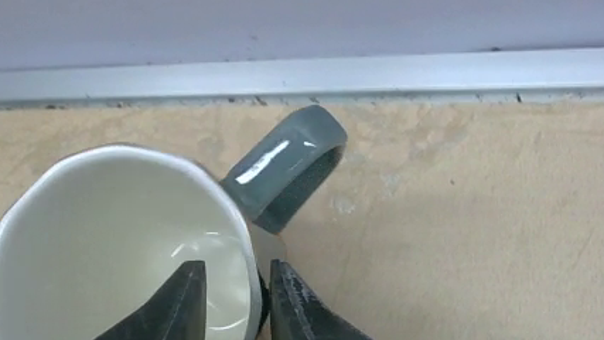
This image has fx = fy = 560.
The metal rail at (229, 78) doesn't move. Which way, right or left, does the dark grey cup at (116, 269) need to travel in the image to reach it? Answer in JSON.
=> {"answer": "right"}
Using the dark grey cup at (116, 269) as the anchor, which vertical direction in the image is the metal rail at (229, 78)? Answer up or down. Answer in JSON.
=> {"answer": "up"}
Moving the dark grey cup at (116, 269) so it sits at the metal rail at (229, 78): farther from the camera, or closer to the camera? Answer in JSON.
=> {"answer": "farther"}
